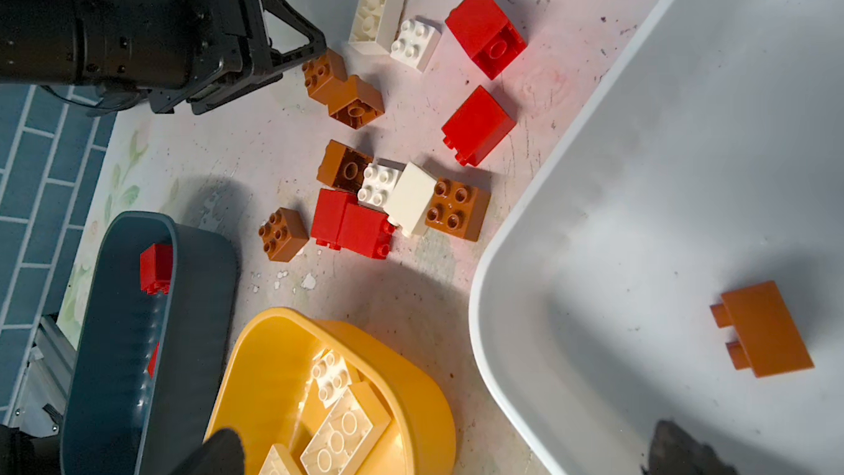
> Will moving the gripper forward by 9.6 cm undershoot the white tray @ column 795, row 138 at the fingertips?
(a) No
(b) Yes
(b) Yes
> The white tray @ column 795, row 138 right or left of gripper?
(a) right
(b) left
(a) right
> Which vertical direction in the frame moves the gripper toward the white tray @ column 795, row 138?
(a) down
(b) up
(b) up
